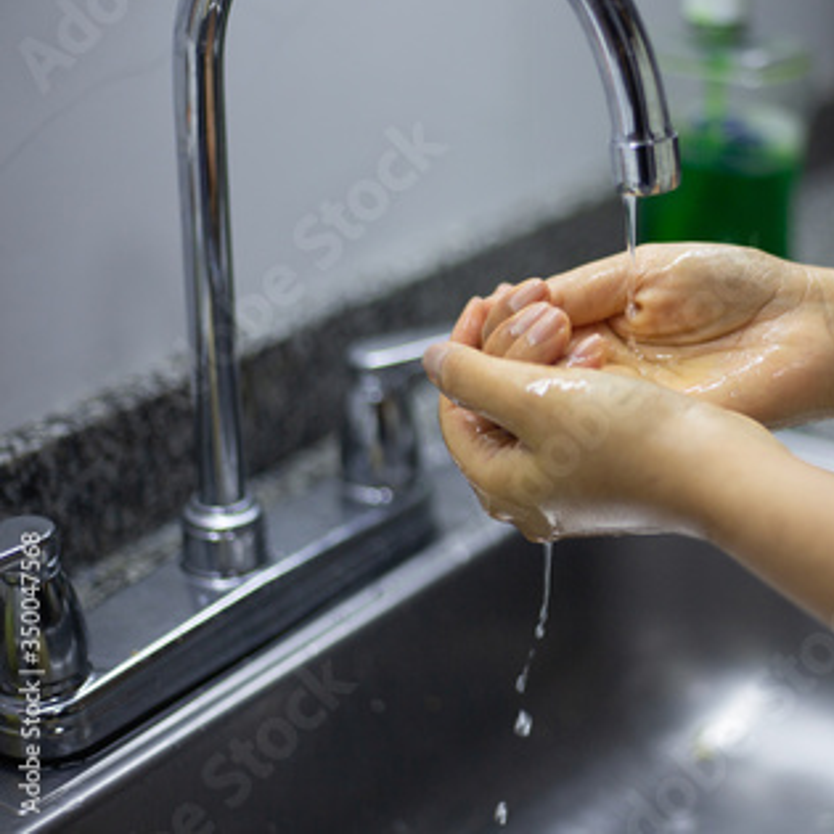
I'd like to know how much farther the point at (792, 72) is than the faucet handle at (382, 417) from where the camera is. Roughly is fine. Write numbers in words.
Two hundred thirty-three millimetres
What is the depth separation between the point at (117, 697) and the point at (358, 284), the farther of the two? Roughly is fine. Write numbers in words.
One hundred ninety-four millimetres
Report the depth value at the point at (758, 80). Roughly is fine. Write numbers in words.
One thousand one hundred nineteen millimetres
